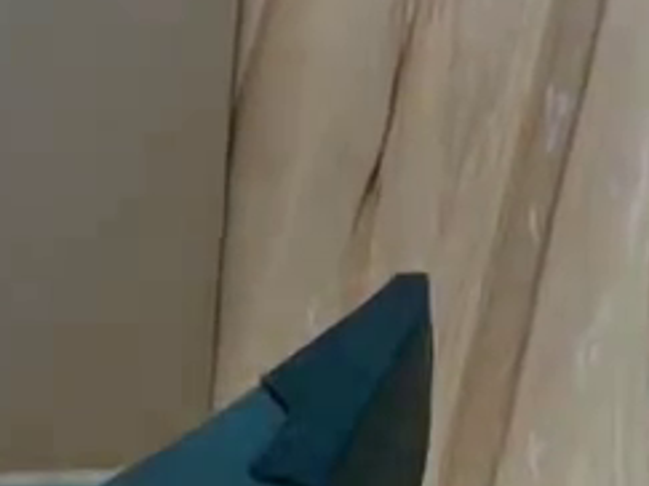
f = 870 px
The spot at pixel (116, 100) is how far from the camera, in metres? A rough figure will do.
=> around 0.29 metres
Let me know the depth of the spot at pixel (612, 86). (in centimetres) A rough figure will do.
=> around 21 centimetres
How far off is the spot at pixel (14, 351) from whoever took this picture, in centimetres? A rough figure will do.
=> around 25 centimetres
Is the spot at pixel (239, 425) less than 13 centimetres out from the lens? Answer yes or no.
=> yes
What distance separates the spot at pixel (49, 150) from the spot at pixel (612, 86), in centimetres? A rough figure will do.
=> around 16 centimetres
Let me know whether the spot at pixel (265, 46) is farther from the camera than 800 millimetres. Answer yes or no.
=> no
